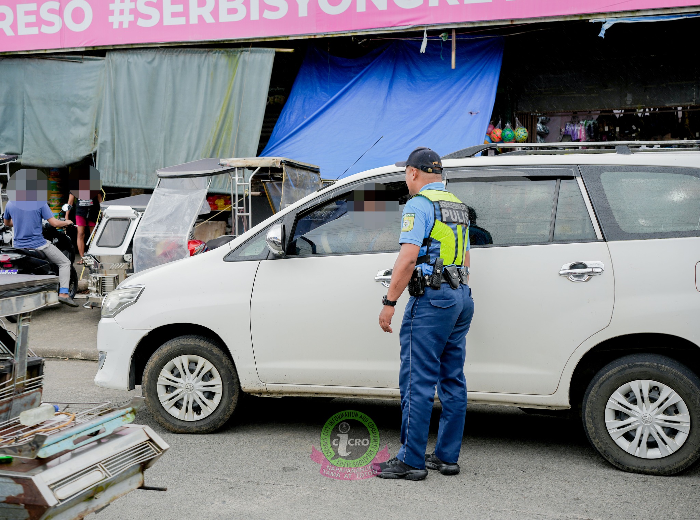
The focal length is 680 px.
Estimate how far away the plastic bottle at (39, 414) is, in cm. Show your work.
Edge pixels: (19, 422), (55, 407)
Real size ~ 16.1 cm
Size in the image = sqrt((55 - 19)**2 + (422 - 407)**2) = 39 px
Distance from the camera = focal length * real size / size in the image = 680 * 16.1 / 39 = 280.7 cm
